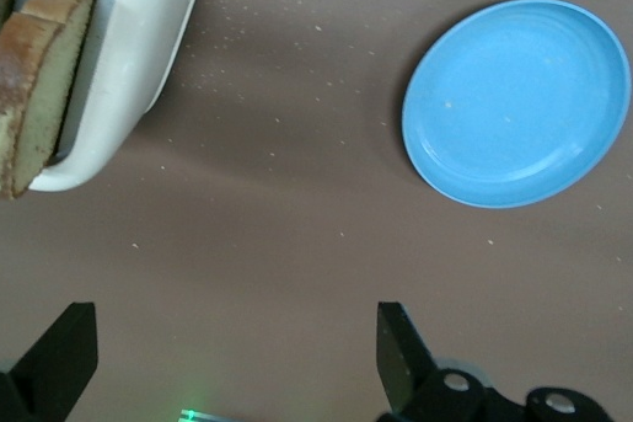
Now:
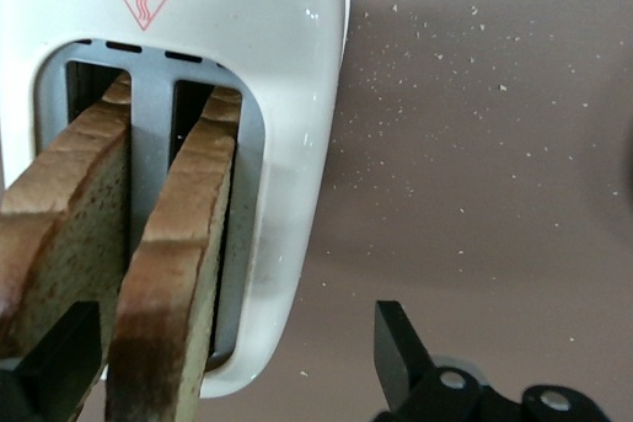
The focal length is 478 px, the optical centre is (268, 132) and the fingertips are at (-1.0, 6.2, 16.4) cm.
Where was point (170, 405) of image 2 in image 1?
[22, 104]
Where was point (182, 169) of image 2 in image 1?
out of view
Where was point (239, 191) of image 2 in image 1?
[95, 24]
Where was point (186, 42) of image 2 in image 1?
out of view
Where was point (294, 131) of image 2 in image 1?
out of view
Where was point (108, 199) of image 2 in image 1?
out of view
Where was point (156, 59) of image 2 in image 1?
out of view
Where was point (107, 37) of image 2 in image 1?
out of view
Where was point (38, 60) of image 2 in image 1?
out of view
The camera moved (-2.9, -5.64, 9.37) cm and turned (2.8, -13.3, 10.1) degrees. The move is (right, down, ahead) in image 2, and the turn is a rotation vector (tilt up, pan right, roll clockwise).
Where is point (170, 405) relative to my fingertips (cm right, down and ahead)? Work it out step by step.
Same point in image 1: (22, 104)
Lens distortion: small
Without the rotation = (22, 104) rotated by (-2.8, 13.3, -10.1) degrees = (150, 159)
Shift in y = 159 - 405 = -246 px
Pixels from centre = 159 - 132 = 27 px
Depth = (focal length · move down - pixels from centre · move ahead) / shift = (478 · (-5.64) - 27 · 9.37) / (-246) = (-2695.92 - 252.99) / (-246) = -2948.91 / (-246) = 12.0 cm
Right of the camera = (x - centre x) · depth / focal length = (170 - 268) · 12.0 / 478 = -2.5 cm
Down from the camera = (y - centre y) · depth / focal length = (405 - 132) · 12.0 / 478 = 6.9 cm
Offset = (right, down, depth) - fingertips = (-2.5, 6.9, 12.0) - (-1.0, 6.2, 16.4) = (-1.5, 0.7, -4.4) cm
Would the fingertips close on that exact spot? maybe
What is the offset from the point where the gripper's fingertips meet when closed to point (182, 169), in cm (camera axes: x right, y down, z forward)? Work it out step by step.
Same point in image 1: out of view, so can't triangulate
Estimated depth ≈ 15.6 cm
Right of the camera = (x - centre x) · depth / focal length = (182 - 268) · 15.6 / 478 = -2.8 cm
Down from the camera = (y - centre y) · depth / focal length = (169 - 132) · 15.6 / 478 = 1.2 cm
Offset = (right, down, depth) - fingertips = (-2.8, 1.2, 15.6) - (-1.0, 6.2, 16.4) = (-1.8, -5.0, -0.8) cm
Would the fingertips close on that exact spot? no
